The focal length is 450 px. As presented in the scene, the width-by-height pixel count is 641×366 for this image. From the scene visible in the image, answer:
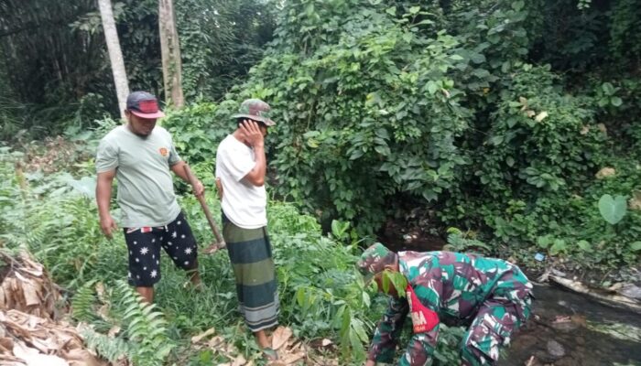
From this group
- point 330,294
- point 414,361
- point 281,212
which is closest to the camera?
point 414,361

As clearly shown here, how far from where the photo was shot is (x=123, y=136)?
292 cm

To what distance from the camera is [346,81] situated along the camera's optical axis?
19.2ft

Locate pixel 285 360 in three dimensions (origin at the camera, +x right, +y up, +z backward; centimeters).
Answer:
(-23, -117, -300)

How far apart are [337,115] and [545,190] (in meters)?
3.33

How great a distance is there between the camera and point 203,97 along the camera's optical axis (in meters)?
8.17

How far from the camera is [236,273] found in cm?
301

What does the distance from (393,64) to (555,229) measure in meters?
3.32

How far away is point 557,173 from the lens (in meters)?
6.59

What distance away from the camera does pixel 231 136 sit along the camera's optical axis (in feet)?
9.64

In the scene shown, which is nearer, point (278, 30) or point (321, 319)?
point (321, 319)

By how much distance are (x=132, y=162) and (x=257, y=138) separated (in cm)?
84

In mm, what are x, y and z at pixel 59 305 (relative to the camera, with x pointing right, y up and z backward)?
(-1741, -817, -3031)

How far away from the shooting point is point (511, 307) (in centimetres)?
267

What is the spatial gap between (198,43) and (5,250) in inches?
242

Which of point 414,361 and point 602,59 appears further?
point 602,59

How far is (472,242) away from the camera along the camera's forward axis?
474cm

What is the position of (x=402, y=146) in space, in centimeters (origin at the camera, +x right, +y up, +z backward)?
(106, 47, -585)

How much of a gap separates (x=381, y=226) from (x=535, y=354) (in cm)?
322

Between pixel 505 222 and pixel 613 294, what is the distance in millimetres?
1726

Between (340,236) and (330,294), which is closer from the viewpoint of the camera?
(330,294)

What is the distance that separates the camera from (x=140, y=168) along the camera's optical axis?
297 cm

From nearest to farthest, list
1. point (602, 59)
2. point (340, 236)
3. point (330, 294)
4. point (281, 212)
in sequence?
point (330, 294), point (340, 236), point (281, 212), point (602, 59)
